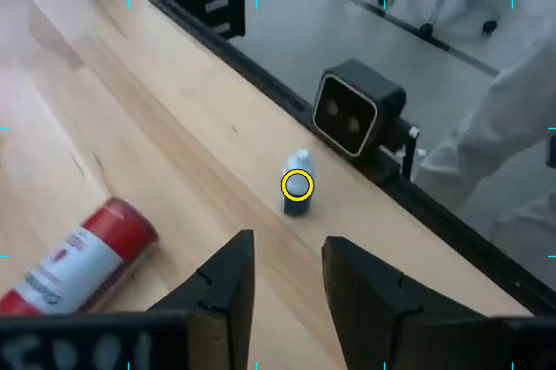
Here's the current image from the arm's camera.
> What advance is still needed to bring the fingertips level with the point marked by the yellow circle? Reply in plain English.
Ignoring sideways offset, the point marked by the yellow circle is ahead of the fingertips along the tool axis by 2.8in.
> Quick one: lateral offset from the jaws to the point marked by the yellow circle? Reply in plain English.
The left/right displacement of the point marked by the yellow circle relative to the tool tip is 0.3in right.
